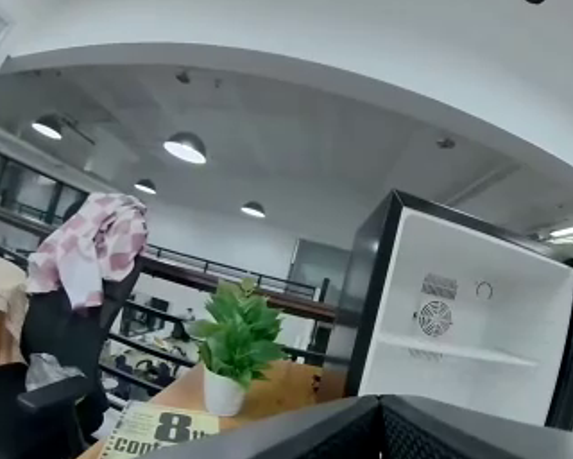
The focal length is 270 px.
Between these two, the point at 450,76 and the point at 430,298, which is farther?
the point at 450,76

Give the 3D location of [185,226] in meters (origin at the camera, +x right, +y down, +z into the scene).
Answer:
(-2.336, -0.085, 6.499)

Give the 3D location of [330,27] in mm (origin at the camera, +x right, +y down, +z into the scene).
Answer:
(178, -1183, 1424)

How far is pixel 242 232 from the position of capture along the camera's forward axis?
20.834 feet

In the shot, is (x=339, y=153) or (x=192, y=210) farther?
(x=192, y=210)

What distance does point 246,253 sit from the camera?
624.6cm

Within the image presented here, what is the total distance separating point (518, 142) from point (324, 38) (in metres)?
1.269

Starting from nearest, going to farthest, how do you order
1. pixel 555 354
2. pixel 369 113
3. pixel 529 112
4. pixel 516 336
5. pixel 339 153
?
pixel 555 354 < pixel 516 336 < pixel 529 112 < pixel 369 113 < pixel 339 153

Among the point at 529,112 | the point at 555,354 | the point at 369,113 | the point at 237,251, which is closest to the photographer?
the point at 555,354

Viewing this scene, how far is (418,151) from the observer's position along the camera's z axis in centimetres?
295.4

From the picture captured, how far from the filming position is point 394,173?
11.624 ft

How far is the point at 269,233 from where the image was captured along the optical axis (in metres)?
6.275

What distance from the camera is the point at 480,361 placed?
48.0 centimetres

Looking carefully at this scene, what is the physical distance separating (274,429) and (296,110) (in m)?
3.373

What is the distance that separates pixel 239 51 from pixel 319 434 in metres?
1.772

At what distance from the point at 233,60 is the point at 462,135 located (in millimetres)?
1417

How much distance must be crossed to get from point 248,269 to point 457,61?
5.570 metres

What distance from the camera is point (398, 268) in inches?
21.37

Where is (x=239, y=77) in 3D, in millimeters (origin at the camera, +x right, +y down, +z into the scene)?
(-589, -1659, 2969)

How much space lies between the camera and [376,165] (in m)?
3.565

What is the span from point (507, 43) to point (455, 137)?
4.134ft

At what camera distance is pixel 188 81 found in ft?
10.714

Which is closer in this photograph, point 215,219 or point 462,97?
point 462,97
